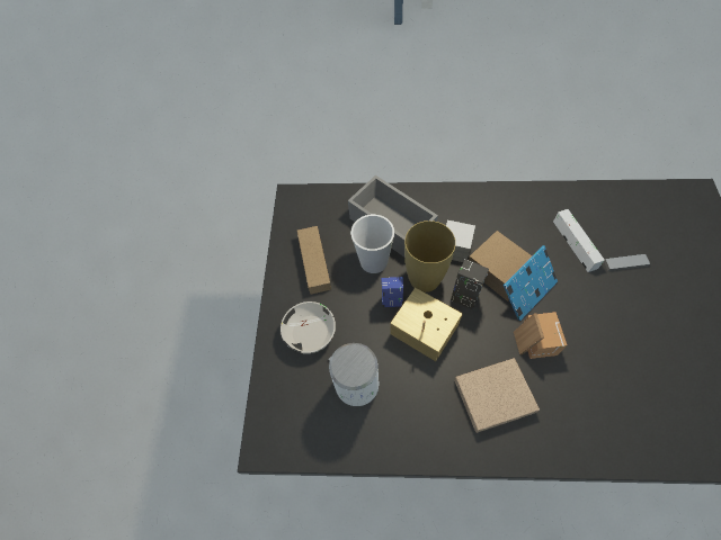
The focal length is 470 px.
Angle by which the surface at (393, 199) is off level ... 88°
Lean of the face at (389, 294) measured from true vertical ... 1°
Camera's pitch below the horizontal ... 61°
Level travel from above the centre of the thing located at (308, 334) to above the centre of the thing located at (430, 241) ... 0.238 meters
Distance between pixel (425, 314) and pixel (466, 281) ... 0.094 meters
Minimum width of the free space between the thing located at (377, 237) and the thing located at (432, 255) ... 0.025 meters
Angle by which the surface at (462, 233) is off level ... 0°
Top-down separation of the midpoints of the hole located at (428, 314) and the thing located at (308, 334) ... 0.210 meters
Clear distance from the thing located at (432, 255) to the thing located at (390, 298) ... 0.018 meters
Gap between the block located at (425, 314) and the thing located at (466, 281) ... 0.035 meters
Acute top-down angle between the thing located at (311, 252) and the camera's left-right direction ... 77°
